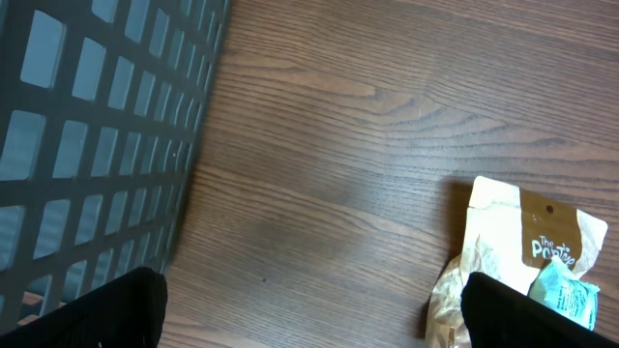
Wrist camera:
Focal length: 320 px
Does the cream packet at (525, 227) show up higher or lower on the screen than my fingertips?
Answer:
higher
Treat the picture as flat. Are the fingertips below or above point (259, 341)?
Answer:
above
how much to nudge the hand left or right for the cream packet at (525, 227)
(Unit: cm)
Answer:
right by 17.7cm
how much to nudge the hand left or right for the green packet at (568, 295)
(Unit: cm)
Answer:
right by 19.5cm
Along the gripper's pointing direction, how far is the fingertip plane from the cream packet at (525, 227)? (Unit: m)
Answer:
0.140m
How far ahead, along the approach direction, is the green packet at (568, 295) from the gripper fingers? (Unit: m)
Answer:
0.101m
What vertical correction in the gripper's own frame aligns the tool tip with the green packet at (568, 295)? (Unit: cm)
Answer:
down by 11.3cm
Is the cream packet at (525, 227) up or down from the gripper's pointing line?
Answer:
down
